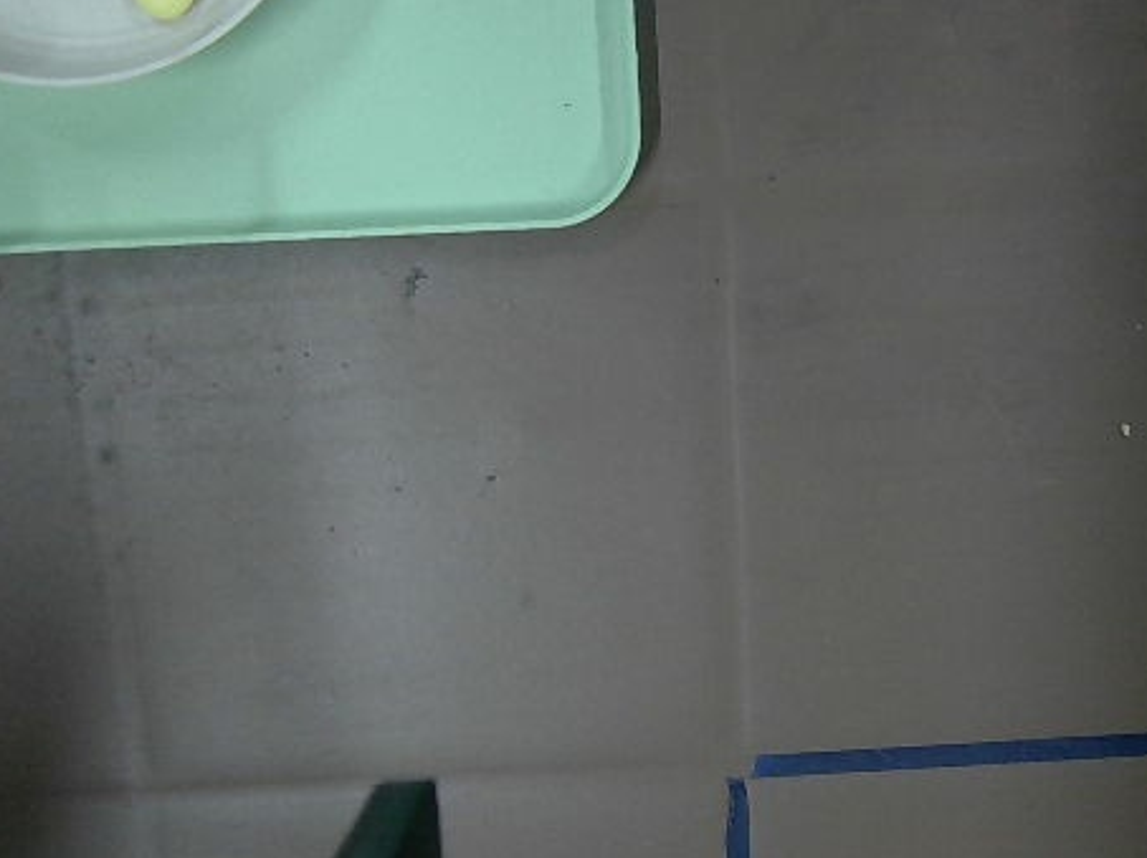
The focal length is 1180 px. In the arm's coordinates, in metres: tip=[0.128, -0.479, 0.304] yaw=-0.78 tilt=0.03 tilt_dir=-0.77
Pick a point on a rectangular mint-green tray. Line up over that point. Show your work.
Rectangular mint-green tray: at (431, 77)
Spot straight below the gripper: (716, 450)
Offset right in the image ≈ -0.102 m
Offset up in the image ≈ 0.145 m
Image right, in the arm's axes = (cos(yaw), sin(yaw)) = (cos(-0.78), sin(-0.78)) = (0.711, -0.703)
Image up, in the arm's axes = (-sin(yaw), cos(yaw)) = (0.703, 0.711)
Move = offset right · image right + offset up · image up = -0.102 · (0.711, -0.703) + 0.145 · (0.703, 0.711) = (0.029, 0.175) m
New position = tip + move = (0.128, -0.479) + (0.029, 0.175) = (0.157, -0.304) m
Distance to move = √(0.029² + 0.175²) = 0.177 m
Already lined up (within 0.02 m)? 0.177 ≥ 0.02, so no
